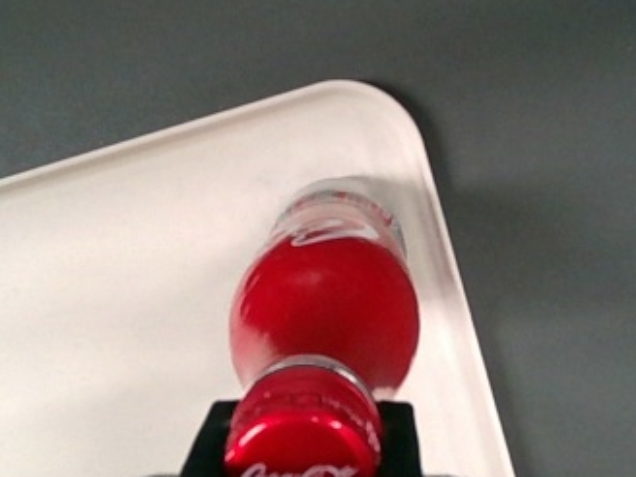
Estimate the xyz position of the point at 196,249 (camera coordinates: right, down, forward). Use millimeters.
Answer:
(-51, 4, 321)

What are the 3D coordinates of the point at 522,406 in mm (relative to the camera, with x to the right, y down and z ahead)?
(85, 70, 313)

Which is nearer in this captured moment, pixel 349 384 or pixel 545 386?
pixel 349 384

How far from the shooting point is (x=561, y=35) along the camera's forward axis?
28.5 cm

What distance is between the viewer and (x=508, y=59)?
29.0 cm

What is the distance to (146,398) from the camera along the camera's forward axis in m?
0.34

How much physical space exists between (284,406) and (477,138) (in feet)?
0.64

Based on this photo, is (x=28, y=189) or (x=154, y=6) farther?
(x=28, y=189)

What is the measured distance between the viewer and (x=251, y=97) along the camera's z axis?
0.31 m

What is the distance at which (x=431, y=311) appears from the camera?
1.014 feet

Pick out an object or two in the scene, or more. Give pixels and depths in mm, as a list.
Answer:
- tray (10, 361): 343 mm

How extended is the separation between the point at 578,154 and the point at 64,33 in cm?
21.9

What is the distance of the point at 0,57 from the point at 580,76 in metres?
0.24

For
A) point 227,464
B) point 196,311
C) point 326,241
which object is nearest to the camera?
point 227,464

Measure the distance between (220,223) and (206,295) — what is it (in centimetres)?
3.2

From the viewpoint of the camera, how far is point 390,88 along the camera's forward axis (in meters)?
0.30

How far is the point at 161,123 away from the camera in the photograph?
12.42 inches

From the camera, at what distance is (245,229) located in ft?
1.04
